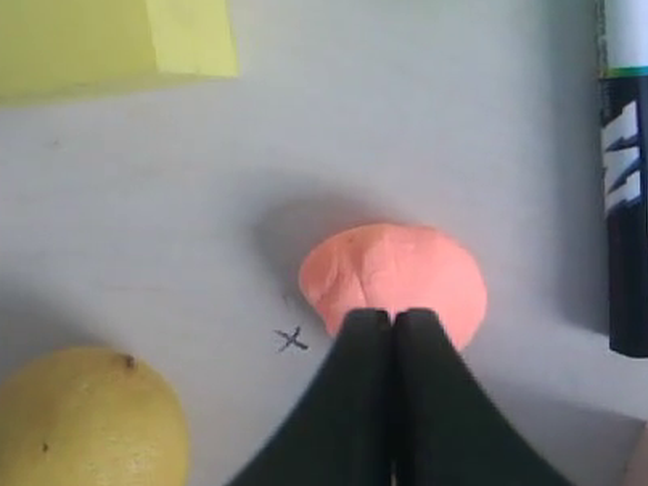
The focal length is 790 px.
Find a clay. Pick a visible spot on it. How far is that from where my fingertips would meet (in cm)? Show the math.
Where the fingertips would meet: pixel (395, 370), depth ≈ 12.0 cm
Clay: pixel (394, 271), depth ≈ 20.5 cm
Ahead = object depth - fingertip depth = 20.5 - 12.0 = 8.5 cm
Right of the fingertips ≈ 0.1 cm
Down from the fingertips ≈ -0.2 cm
Distance = √(ahead² + right² + down²) = √(8.5² + 0.1² + (-0.2)²) = 8.5 cm
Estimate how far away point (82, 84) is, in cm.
17.2
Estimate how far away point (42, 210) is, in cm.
23.8
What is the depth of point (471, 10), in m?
0.220
